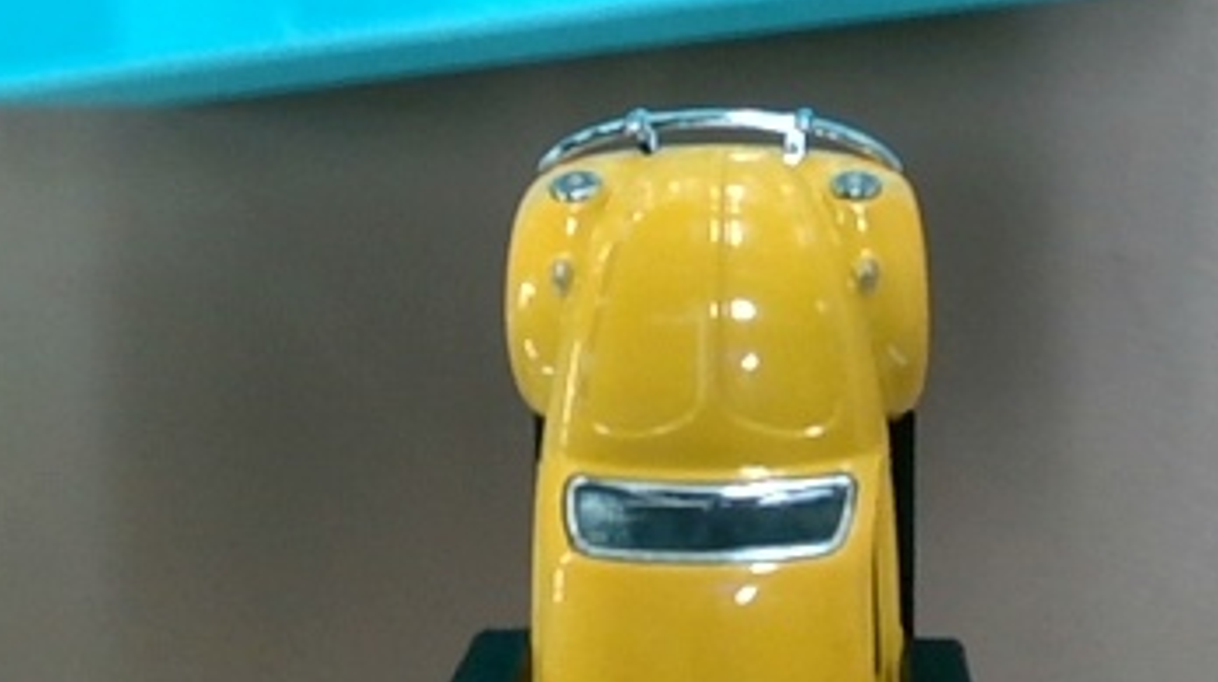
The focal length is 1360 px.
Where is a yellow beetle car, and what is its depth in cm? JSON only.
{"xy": [715, 306], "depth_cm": 13.5}
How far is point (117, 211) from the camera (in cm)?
38.6
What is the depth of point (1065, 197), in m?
0.327
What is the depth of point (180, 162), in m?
0.381
